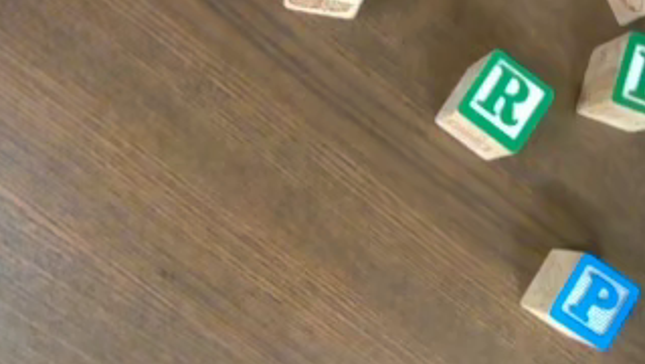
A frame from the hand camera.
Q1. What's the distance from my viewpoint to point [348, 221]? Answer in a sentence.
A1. Seen from the camera, point [348, 221] lies at a depth of 27.8 centimeters.

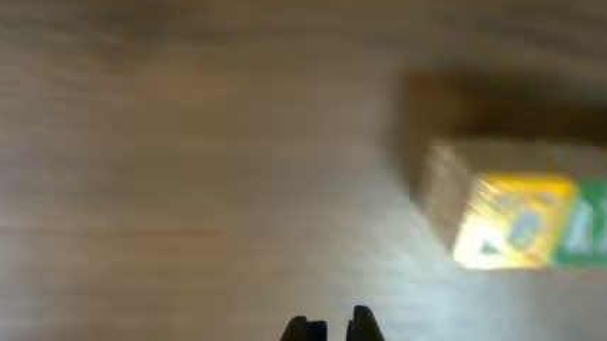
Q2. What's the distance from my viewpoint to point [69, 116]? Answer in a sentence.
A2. Seen from the camera, point [69, 116] lies at a depth of 13.0 centimeters.

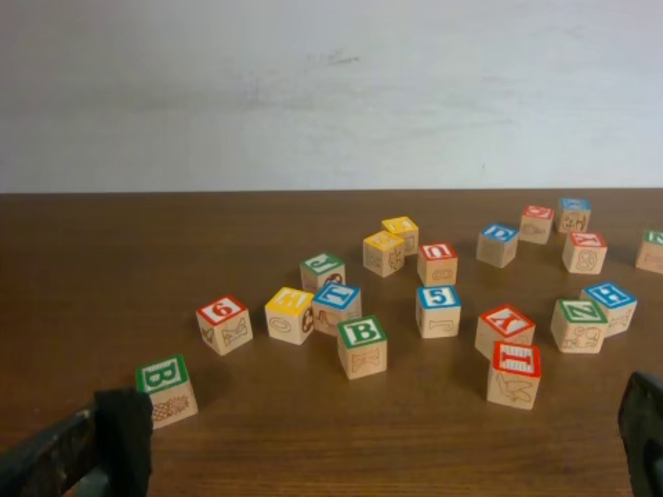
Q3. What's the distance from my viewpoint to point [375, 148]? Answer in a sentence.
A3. Seen from the camera, point [375, 148] lies at a depth of 59.8 centimeters.

